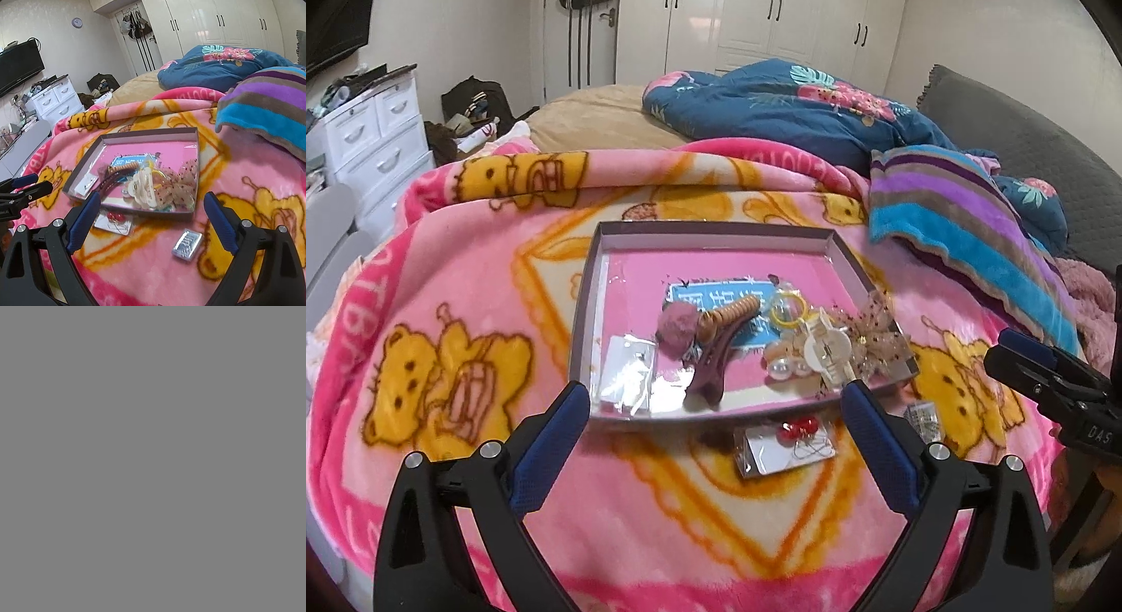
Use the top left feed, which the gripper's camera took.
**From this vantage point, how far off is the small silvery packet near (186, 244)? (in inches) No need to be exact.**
~7 in

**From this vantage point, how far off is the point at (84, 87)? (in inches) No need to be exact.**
~77 in

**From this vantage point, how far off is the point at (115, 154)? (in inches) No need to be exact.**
~16 in

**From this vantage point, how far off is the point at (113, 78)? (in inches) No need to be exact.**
~82 in

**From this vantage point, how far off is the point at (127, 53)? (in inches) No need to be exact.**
~109 in

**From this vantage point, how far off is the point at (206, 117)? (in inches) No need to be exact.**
~17 in

